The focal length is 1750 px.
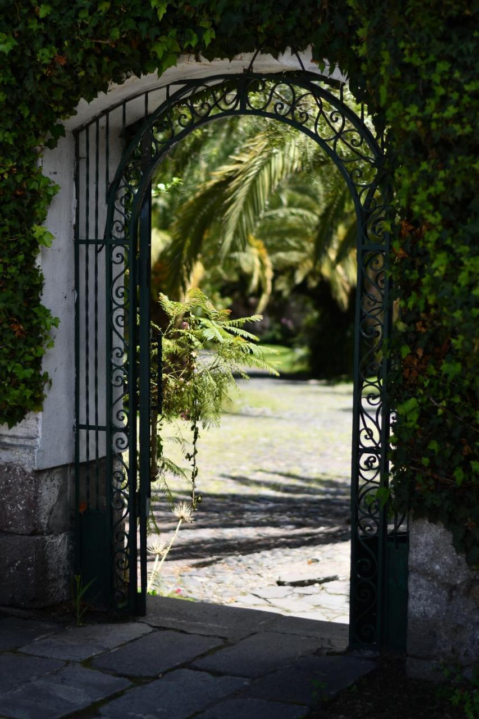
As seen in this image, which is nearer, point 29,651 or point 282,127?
point 29,651

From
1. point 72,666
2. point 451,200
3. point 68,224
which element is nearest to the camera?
point 451,200

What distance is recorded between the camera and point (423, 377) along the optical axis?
7203mm

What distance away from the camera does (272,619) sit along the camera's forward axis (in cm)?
940

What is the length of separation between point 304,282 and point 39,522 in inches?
1465

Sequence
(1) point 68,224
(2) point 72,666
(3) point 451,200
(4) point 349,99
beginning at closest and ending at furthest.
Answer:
(3) point 451,200, (2) point 72,666, (1) point 68,224, (4) point 349,99

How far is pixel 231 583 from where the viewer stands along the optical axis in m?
12.5

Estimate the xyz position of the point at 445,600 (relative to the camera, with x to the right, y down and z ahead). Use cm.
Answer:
(87, 102, 740)

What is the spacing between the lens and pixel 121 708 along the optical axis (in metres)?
7.00

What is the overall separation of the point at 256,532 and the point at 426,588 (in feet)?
25.8

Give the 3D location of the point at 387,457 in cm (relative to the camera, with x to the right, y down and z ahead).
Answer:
(66, 43, 774)

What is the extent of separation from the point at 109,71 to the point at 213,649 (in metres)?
2.80

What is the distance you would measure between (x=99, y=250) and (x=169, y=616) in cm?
201

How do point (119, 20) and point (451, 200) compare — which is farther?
point (119, 20)

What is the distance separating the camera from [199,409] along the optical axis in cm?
1119

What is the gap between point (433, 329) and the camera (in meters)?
7.18

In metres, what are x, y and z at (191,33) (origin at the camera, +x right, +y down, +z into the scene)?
(-0.22, -1.49, 8.01)

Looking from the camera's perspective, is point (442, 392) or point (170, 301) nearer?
point (442, 392)

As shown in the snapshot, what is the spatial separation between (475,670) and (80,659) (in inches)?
76.3

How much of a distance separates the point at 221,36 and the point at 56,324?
193 cm

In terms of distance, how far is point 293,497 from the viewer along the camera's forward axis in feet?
59.0

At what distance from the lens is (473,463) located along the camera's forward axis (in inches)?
272

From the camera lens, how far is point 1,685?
740 centimetres
